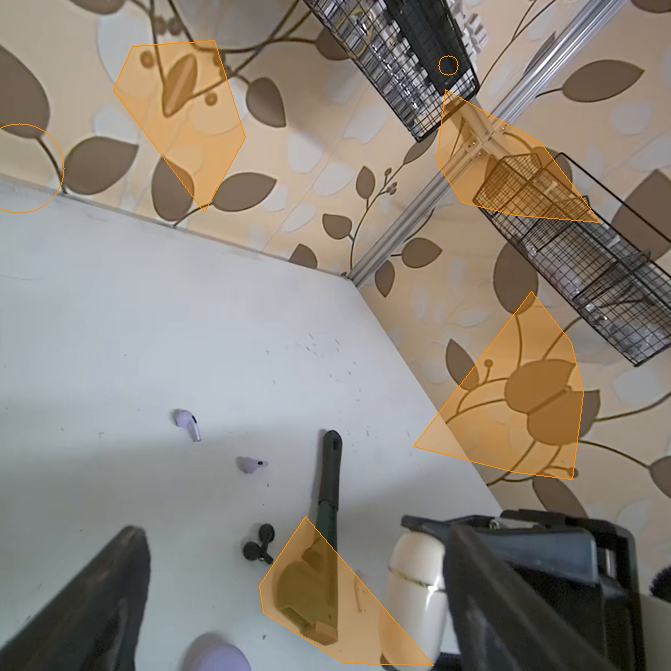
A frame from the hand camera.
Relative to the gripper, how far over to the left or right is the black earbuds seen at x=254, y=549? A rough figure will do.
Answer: 4 cm to the left
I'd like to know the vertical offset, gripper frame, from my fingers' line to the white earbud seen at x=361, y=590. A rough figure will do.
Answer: 30 cm down
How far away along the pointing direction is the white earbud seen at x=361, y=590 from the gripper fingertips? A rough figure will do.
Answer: 17 cm
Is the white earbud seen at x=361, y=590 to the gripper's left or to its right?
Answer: right
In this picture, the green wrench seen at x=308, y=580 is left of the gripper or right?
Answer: right
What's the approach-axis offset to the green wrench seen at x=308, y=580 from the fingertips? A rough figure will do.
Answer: 14 cm
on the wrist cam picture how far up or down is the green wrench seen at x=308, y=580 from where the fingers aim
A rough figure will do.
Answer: 24 cm down
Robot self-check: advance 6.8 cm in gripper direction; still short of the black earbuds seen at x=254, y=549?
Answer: yes
